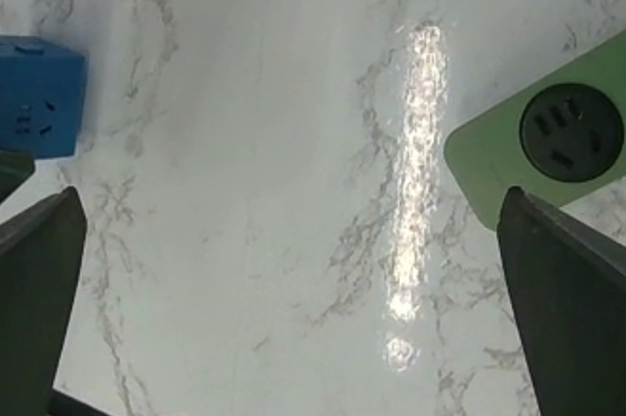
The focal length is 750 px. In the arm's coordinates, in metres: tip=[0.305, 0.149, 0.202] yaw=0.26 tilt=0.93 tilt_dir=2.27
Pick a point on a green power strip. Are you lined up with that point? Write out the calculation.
Green power strip: pixel (486, 158)
Where the gripper would land if lowered straight down: (498, 142)
Offset right in the picture ≈ -0.005 m
Offset up in the picture ≈ -0.006 m
Picture right, in the arm's axes = (cos(yaw), sin(yaw)) = (cos(0.26), sin(0.26)) = (0.966, 0.257)
Picture up, in the arm's axes = (-sin(yaw), cos(yaw)) = (-0.257, 0.966)
Move = offset right · picture right + offset up · picture up = -0.005 · (0.966, 0.257) + (-0.006) · (-0.257, 0.966) = (-0.003, -0.007) m
Target = tip + move = (0.305, 0.149) + (-0.003, -0.007) = (0.302, 0.142) m
Distance to move = √((-0.003)² + (-0.007)²) = 0.008 m
Lined up (within 0.02 m)? 0.008 < 0.02, so yes
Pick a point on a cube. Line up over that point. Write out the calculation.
Cube: pixel (8, 92)
Where the gripper would land if lowered straight down: (498, 142)
Offset right in the picture ≈ -0.246 m
Offset up in the picture ≈ 0.019 m
Picture right, in the arm's axes = (cos(yaw), sin(yaw)) = (cos(0.26), sin(0.26)) = (0.966, 0.257)
Picture up, in the arm's axes = (-sin(yaw), cos(yaw)) = (-0.257, 0.966)
Move = offset right · picture right + offset up · picture up = -0.246 · (0.966, 0.257) + 0.019 · (-0.257, 0.966) = (-0.243, -0.045) m
Target = tip + move = (0.305, 0.149) + (-0.243, -0.045) = (0.062, 0.104) m
Distance to move = √((-0.243)² + (-0.045)²) = 0.247 m
Lined up before the move (within 0.02 m)? 0.247 ≥ 0.02, so no
